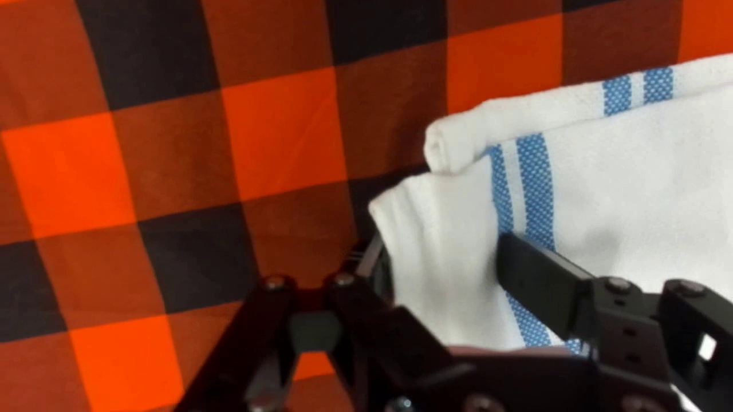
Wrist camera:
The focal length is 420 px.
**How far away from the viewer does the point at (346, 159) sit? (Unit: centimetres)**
Approx. 15.4 centimetres

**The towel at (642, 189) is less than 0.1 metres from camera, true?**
No

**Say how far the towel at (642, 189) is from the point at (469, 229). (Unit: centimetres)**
Approx. 6.3 centimetres

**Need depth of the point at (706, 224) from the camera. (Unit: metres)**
Approx. 0.152 metres

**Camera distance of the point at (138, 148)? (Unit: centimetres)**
Approx. 15.1 centimetres

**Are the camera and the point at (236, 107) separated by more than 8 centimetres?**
Yes

